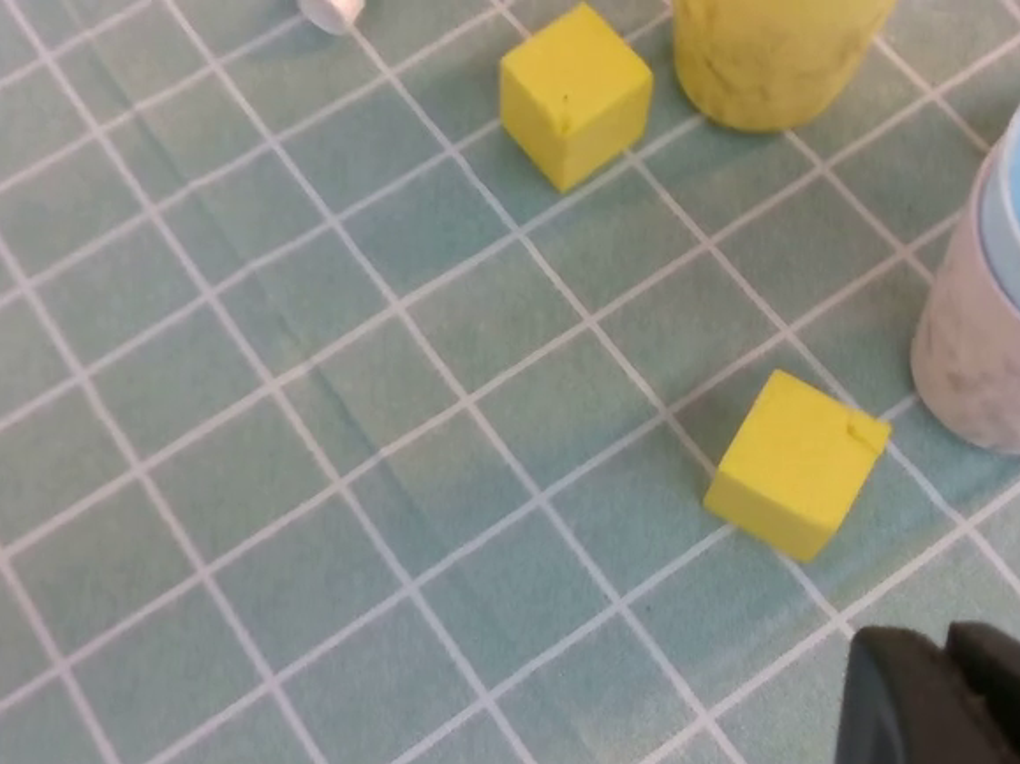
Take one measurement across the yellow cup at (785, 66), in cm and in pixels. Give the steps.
True span ~ 5.7 cm
Edge pixels: (677, 66), (857, 66)
Span in the image = 857 - 677 = 180 px
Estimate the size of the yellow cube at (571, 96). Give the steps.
True span ~ 4.7 cm
Edge pixels: (515, 138), (633, 52)
Span in the image = sqrt((633 - 515)**2 + (138 - 52)**2) = 146 px
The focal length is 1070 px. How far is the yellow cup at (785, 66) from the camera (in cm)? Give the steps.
Distance from the camera = focal length * true span / span in the image = 1070 * 5.7 / 180 = 33.9 cm
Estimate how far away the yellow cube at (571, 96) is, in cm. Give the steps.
Distance from the camera = focal length * true span / span in the image = 1070 * 4.7 / 146 = 34.4 cm
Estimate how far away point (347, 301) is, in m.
0.354
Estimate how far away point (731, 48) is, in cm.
32.2
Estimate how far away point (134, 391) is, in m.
0.347
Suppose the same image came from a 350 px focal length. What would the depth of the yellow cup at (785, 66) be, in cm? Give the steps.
Distance from the camera = focal length * true span / span in the image = 350 * 5.7 / 180 = 11.1 cm
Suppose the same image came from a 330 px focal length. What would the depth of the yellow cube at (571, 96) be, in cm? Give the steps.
Distance from the camera = focal length * true span / span in the image = 330 * 4.7 / 146 = 10.6 cm
